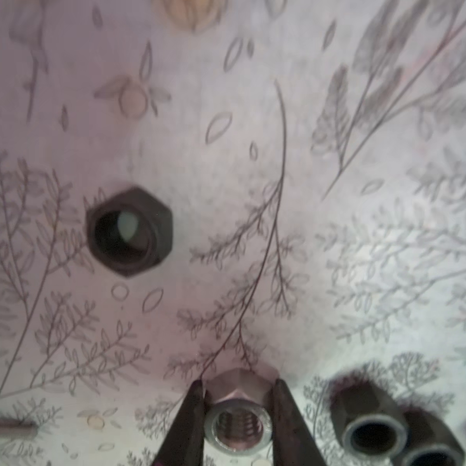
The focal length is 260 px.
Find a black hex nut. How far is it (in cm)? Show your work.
Pixel: (132, 254)
Edge pixels: (91, 252), (171, 212)
Apparent size = sqrt((171 - 91)**2 + (252 - 212)**2) = 89 px
True size ~ 2.4 cm
Distance = focal length * true size / apparent size = 260 * 2.4 / 89 = 7.0 cm
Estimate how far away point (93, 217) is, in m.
0.069
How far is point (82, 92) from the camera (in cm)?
6.6
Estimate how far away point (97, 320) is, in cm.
8.8
